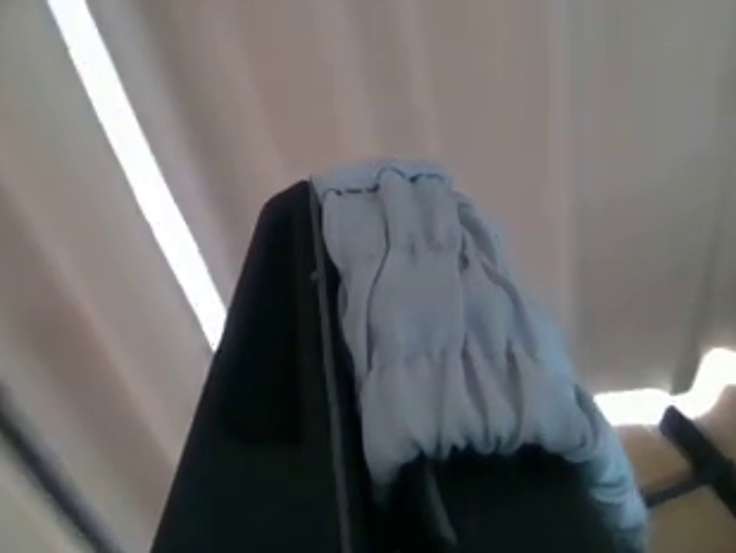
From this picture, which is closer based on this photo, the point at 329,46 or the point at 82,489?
the point at 329,46

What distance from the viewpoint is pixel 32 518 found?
3.109ft

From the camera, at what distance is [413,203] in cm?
10.7

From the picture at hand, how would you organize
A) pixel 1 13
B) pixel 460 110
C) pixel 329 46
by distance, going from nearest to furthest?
1. pixel 1 13
2. pixel 329 46
3. pixel 460 110

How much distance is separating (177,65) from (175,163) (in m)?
0.082

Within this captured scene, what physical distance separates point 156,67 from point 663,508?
0.977 m

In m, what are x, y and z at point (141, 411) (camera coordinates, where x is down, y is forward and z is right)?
(0.160, 0.919, -0.273)

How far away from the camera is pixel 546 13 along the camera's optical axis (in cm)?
70.6

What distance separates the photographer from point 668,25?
82.6 centimetres

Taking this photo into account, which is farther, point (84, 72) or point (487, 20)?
point (487, 20)

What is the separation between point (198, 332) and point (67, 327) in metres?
0.141

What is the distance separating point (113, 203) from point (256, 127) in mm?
156

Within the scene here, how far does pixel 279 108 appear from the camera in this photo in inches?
28.01

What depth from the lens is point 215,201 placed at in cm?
69.9

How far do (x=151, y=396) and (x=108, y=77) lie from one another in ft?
1.434

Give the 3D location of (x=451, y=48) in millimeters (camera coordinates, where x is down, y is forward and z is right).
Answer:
(-216, 742, 77)

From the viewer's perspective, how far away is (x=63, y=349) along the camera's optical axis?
0.795 meters

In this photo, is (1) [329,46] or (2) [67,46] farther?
(1) [329,46]

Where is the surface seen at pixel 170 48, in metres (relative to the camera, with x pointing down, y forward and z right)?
(-0.183, 0.603, -0.159)

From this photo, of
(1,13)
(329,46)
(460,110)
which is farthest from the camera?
(460,110)

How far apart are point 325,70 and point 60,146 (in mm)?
231

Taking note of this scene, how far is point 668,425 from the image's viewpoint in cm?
127.3

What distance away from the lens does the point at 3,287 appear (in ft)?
2.314
